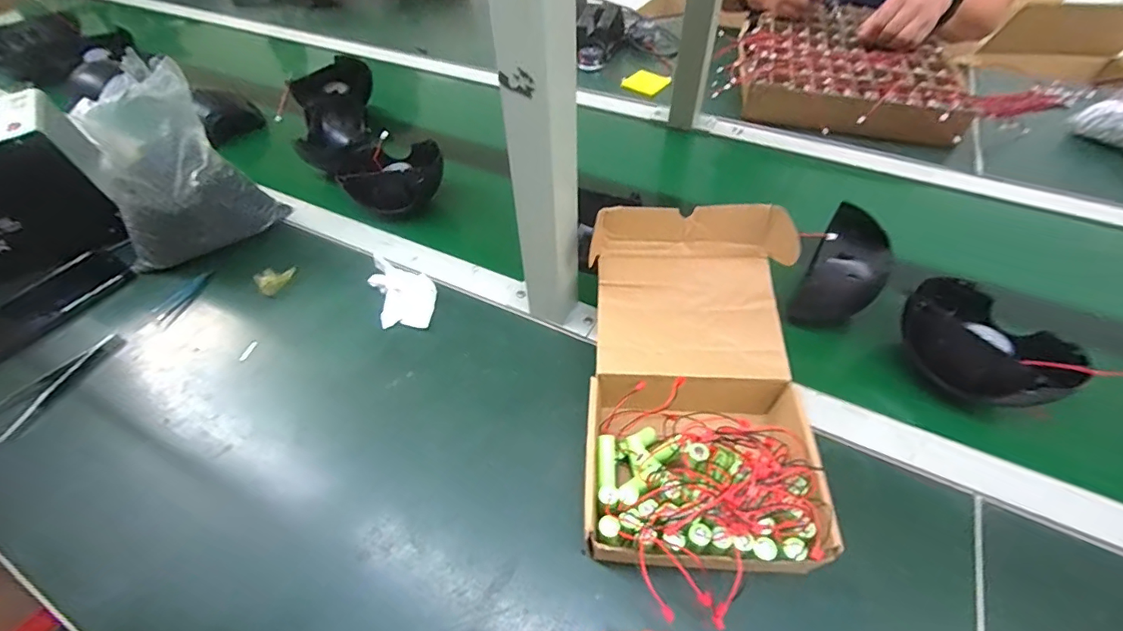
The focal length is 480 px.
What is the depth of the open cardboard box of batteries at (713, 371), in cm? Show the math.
Endpoints: (741, 204), (744, 571)
True size: about 30.4 cm
Size in the image = sqrt((744 - 741)^2 + (571 - 204)^2) = 367 px
Depth = focal length * true size / size in the image = 480 * 30.4 / 367 = 39.8 cm
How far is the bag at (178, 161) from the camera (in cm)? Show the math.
Endpoints: (128, 50), (267, 229)
True size: about 25.1 cm
Size in the image = sqrt((267 - 128)^2 + (229 - 50)^2) = 227 px
Depth = focal length * true size / size in the image = 480 * 25.1 / 227 = 53.1 cm
